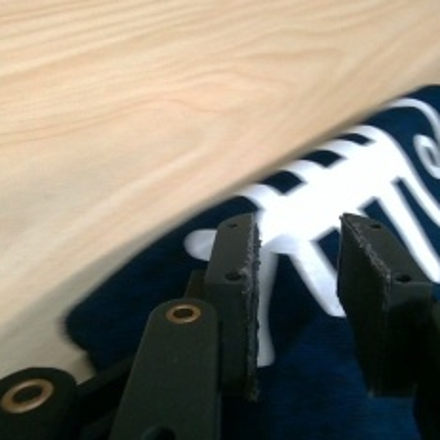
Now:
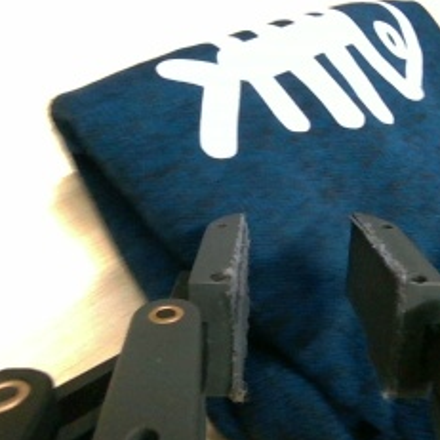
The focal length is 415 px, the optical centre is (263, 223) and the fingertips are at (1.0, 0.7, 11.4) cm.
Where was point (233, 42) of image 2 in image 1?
[270, 196]
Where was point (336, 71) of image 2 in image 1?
[388, 220]
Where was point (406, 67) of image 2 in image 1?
out of view
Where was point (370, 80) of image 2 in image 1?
[420, 224]
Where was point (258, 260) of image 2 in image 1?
out of view
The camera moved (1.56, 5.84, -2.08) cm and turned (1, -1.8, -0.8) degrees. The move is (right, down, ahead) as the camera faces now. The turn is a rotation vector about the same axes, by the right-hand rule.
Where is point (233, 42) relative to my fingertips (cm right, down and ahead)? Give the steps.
Same point in image 1: (270, 196)
Lens distortion: small
Without the rotation = (270, 196) rotated by (-1, 1.8, 0.8) degrees = (283, 203)
Shift in y = 203 - 42 = 161 px
Pixels from centre = 203 - 223 = -20 px
Depth = (focal length × move down - pixels from centre × move ahead) / shift = (415 × 5.84 - (-20) × (-2.08)) / 161 = (2423.6 - 41.6) / 161 = 2382 / 161 = 14.8 cm
Right of the camera = (x - centre x) × depth / focal length = (233 - 263) × 14.8 / 415 = -1.1 cm
Down from the camera = (y - centre y) × depth / focal length = (42 - 223) × 14.8 / 415 = -6.5 cm
From the fingertips = (right, down, depth) - fingertips = (-1.1, -6.5, 14.8) - (1.0, 0.7, 11.4) = (-2.1, -7.2, 3.4) cm
Is that point where the fingertips would close? no
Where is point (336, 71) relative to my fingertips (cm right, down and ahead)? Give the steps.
Same point in image 1: (388, 220)
Lens distortion: small
Without the rotation = (388, 220) rotated by (-1, 1.8, 0.8) degrees = (402, 229)
Shift in y = 229 - 71 = 158 px
Pixels from centre = 229 - 223 = 6 px
Depth = (focal length × move down - pixels from centre × move ahead) / shift = (415 × 5.84 - 6 × (-2.08)) / 158 = (2423.6 - (-12.48)) / 158 = 2436.08 / 158 = 15.4 cm
Right of the camera = (x - centre x) × depth / focal length = (336 - 263) × 15.4 / 415 = 2.7 cm
Down from the camera = (y - centre y) × depth / focal length = (71 - 223) × 15.4 / 415 = -5.6 cm
From the fingertips = (right, down, depth) - fingertips = (2.7, -5.6, 15.4) - (1.0, 0.7, 11.4) = (1.7, -6.3, 4.0) cm
Is that point where the fingertips would close? no
